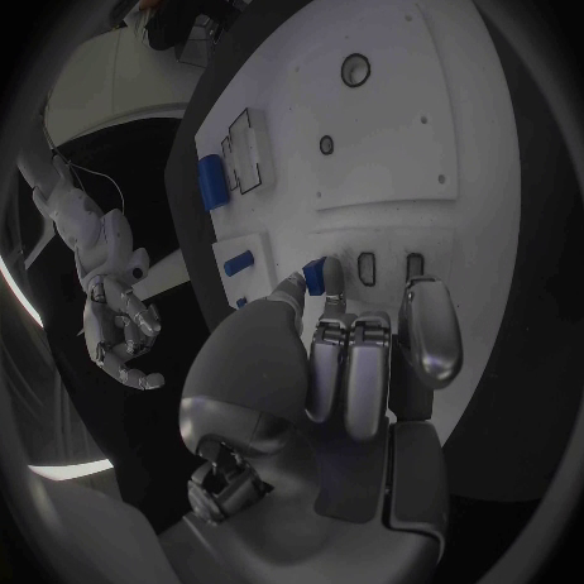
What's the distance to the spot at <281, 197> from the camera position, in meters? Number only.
0.171
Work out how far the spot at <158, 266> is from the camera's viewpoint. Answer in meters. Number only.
1.278
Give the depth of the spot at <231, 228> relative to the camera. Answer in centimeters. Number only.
25.5
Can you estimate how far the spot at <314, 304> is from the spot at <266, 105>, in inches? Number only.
7.1
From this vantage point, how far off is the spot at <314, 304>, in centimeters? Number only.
19.5
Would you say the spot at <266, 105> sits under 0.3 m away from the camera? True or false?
True.
